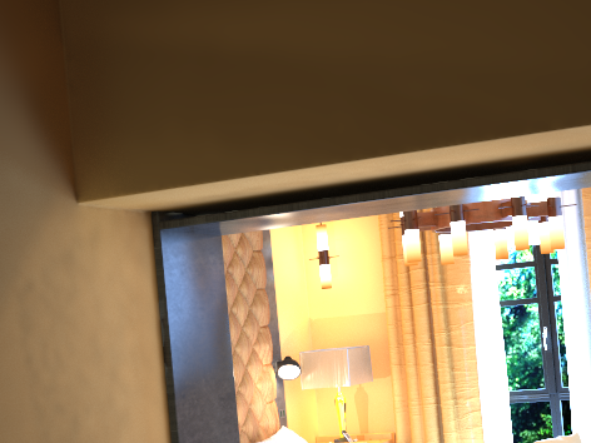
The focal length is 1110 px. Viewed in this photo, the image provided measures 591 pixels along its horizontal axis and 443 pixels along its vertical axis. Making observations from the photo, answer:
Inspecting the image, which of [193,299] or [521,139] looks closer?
[521,139]

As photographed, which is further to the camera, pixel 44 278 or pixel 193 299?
pixel 193 299

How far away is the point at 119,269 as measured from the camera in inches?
194

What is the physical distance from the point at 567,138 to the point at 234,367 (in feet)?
14.6

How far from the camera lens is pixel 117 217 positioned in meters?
4.97

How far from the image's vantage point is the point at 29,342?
432 cm

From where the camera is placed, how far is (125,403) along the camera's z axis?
483 cm

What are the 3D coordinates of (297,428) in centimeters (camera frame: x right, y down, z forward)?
(1, 170, 904)

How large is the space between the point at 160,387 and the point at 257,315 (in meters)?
3.41

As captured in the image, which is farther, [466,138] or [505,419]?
[505,419]

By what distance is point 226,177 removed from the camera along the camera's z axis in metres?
4.43

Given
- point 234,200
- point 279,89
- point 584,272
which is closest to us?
point 279,89

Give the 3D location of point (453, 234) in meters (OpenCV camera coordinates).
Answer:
(0.93, 0.08, 6.50)

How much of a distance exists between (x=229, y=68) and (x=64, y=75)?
30.4 inches

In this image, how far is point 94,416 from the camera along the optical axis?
462 cm

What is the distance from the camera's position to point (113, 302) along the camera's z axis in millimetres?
4854

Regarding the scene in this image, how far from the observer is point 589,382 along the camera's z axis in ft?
27.2

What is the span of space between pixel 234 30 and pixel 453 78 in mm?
926

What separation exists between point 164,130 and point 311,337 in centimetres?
516

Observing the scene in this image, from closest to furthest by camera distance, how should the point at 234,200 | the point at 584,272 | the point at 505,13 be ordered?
the point at 505,13 < the point at 234,200 < the point at 584,272

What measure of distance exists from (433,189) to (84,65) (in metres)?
1.54

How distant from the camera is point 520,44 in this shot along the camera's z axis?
395 cm

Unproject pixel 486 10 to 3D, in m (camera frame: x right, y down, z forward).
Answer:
(0.68, -0.75, 4.01)
